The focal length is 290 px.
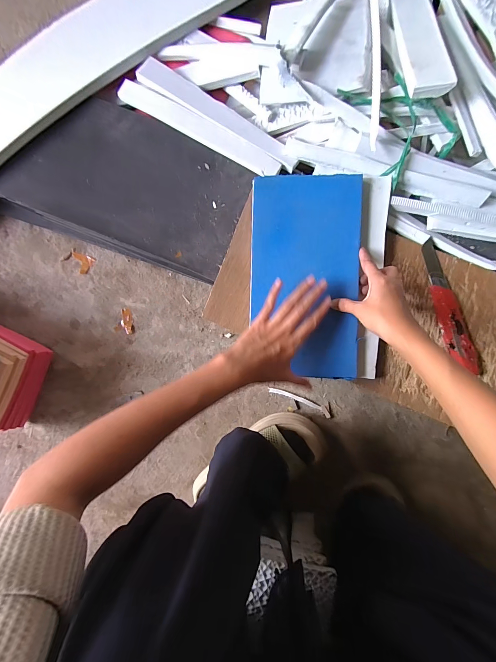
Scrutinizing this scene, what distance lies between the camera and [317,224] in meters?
0.418

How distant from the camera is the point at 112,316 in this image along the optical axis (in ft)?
1.769

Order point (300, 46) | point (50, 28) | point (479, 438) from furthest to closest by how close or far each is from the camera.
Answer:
point (50, 28), point (300, 46), point (479, 438)

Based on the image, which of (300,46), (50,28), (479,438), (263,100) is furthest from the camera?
(50,28)

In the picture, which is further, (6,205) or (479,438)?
(6,205)

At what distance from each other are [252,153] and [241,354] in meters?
0.314

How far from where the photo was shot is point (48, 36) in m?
0.483

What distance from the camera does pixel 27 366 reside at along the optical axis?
1.638 ft

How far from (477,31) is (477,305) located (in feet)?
1.286

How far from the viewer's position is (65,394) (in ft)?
1.780

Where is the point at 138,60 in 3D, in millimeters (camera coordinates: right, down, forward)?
(-175, -431, 466)

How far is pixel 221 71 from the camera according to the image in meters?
0.455

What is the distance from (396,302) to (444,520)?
1.340 feet

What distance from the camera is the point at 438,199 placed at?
1.384 feet

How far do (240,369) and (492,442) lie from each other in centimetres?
23.5

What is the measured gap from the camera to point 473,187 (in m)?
0.400

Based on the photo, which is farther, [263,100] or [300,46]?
[263,100]

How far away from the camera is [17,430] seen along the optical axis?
1.823 feet

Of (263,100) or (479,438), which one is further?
(263,100)

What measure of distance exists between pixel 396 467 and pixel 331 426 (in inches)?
5.05

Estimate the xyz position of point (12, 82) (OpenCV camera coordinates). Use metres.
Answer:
(-0.396, -0.419, 0.493)

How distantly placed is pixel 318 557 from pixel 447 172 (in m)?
0.572

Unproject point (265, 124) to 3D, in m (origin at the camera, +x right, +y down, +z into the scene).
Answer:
(0.028, -0.322, 0.456)
